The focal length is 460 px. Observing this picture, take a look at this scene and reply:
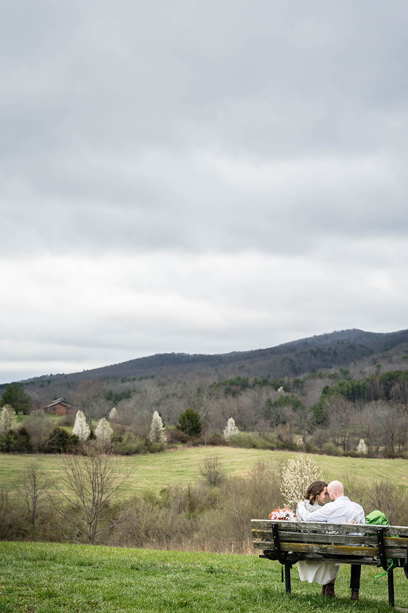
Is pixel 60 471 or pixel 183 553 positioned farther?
pixel 60 471

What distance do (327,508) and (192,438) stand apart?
75092mm

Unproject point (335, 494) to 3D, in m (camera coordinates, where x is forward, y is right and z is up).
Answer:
(6.48, 1.89, -2.72)

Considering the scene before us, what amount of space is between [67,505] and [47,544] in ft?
71.1

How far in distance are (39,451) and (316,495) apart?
5805 centimetres

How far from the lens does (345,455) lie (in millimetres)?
72458

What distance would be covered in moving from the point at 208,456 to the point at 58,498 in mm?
30222

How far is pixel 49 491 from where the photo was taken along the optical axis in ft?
113

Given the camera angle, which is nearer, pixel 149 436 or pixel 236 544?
pixel 236 544

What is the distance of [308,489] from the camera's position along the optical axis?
22.6 feet

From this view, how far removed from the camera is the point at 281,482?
1328 inches

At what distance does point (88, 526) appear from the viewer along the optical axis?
2164 cm

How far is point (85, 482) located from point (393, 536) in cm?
2080

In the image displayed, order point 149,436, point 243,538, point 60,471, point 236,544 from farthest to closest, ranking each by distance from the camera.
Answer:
point 149,436, point 60,471, point 243,538, point 236,544

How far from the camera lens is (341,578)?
9.94 m

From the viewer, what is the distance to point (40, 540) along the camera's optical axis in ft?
86.9

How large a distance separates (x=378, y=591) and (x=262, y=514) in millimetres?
22665

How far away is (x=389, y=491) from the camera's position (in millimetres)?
31966

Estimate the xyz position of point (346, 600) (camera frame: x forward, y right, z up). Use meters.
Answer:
(6.06, 1.92, -3.98)

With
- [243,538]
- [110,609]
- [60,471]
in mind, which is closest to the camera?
[110,609]

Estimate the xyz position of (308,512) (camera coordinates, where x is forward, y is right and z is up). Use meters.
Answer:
(6.55, 1.51, -3.01)

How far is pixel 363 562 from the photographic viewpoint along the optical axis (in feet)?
19.2
